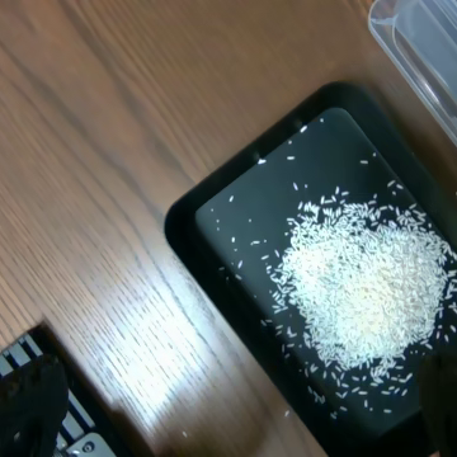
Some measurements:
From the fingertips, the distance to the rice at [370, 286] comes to 0.273 m.
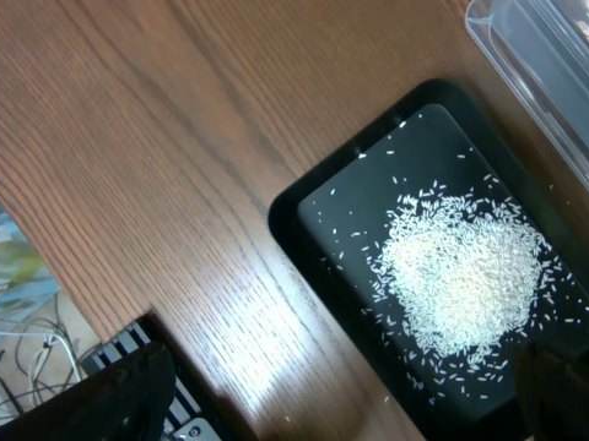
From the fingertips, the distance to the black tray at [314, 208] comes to 0.267 m.
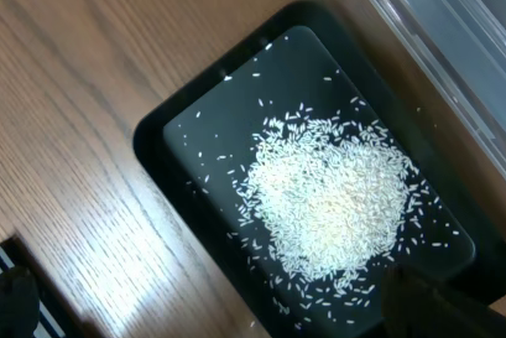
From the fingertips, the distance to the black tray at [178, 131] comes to 0.267 m.
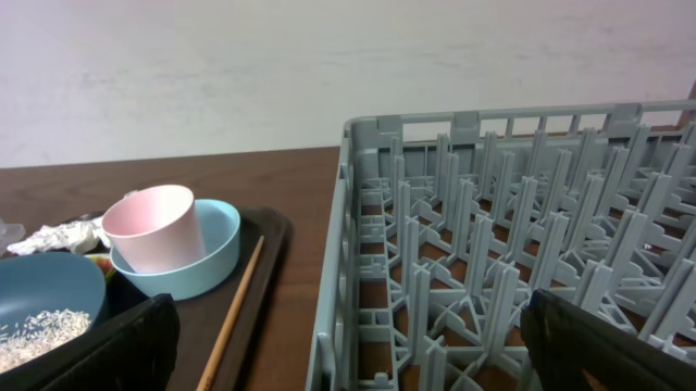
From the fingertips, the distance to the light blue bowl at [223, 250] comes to 0.255 m.
